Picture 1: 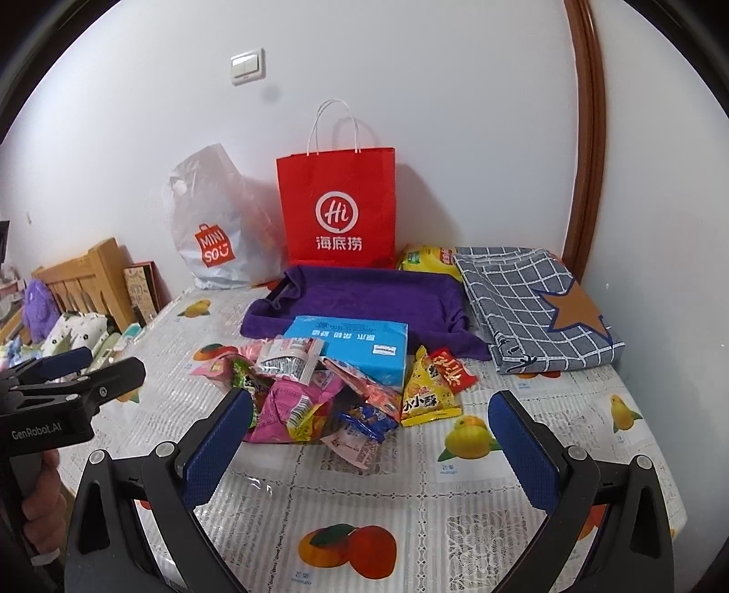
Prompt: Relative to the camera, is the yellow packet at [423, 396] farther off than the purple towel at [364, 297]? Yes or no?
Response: no

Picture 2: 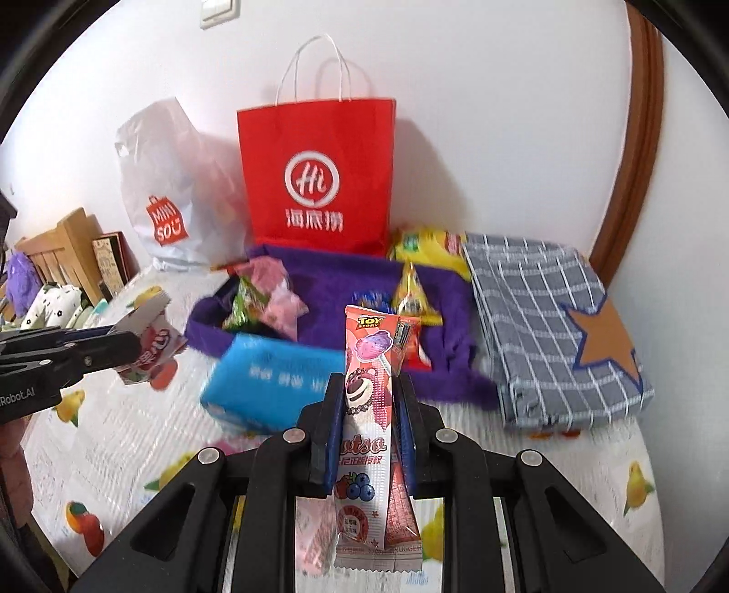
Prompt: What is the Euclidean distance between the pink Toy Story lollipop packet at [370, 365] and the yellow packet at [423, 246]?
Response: roughly 0.371 metres

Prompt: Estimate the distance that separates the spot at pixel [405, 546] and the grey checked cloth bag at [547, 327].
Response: roughly 0.362 metres

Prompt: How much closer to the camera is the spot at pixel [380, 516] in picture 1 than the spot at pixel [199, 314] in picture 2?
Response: 0.111 metres

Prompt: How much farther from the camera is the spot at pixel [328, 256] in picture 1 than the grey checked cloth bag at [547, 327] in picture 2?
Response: 0.237 metres

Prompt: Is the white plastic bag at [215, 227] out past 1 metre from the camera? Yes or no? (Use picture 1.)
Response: no

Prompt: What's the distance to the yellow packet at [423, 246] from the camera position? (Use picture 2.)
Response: roughly 0.447 metres

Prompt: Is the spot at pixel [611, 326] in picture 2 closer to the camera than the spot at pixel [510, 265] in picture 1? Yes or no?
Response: yes

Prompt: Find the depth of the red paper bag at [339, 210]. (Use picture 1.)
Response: roughly 0.516 metres

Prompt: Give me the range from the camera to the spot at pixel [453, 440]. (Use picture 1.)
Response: roughly 0.273 metres

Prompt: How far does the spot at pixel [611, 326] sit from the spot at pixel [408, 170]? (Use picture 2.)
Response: roughly 0.424 metres

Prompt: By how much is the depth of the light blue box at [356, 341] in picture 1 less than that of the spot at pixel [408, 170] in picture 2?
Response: 0.113 metres

